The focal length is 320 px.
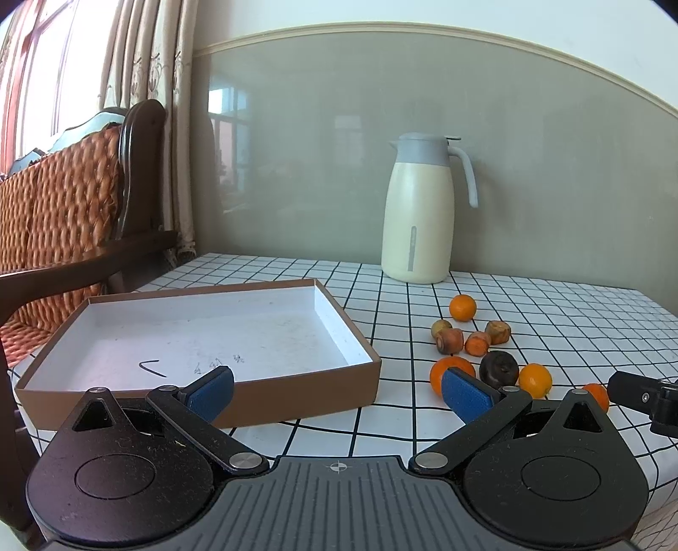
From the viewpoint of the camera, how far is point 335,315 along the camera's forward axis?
1.148ft

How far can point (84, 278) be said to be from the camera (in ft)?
1.369

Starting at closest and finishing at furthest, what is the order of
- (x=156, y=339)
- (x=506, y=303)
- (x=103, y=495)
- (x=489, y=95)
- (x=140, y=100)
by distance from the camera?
1. (x=103, y=495)
2. (x=156, y=339)
3. (x=506, y=303)
4. (x=489, y=95)
5. (x=140, y=100)

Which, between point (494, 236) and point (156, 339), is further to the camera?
point (494, 236)

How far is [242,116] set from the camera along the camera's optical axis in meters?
0.641

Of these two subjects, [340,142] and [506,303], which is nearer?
[506,303]

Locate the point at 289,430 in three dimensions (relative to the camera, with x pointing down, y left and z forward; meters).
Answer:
(0.108, 0.039, 0.230)

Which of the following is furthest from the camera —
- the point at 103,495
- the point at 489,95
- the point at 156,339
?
the point at 489,95

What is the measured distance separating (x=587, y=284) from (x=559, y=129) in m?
0.382

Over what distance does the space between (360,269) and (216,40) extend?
719mm

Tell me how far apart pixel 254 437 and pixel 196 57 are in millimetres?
876

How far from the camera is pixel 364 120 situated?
604mm

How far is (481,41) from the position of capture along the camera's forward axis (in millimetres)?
486

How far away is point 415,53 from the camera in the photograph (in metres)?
0.529

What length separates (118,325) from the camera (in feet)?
1.166

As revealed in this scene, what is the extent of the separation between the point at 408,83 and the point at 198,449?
2.350 ft

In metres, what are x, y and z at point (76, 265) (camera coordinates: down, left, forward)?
(-0.047, 0.443, 0.396)

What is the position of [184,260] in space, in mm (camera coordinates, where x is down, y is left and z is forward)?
(-85, 398, 744)

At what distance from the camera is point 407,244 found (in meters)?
0.534

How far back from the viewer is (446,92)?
550 mm

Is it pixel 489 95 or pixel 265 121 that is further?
pixel 265 121

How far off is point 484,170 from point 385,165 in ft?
0.707

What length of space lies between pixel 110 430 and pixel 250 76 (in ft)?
2.590
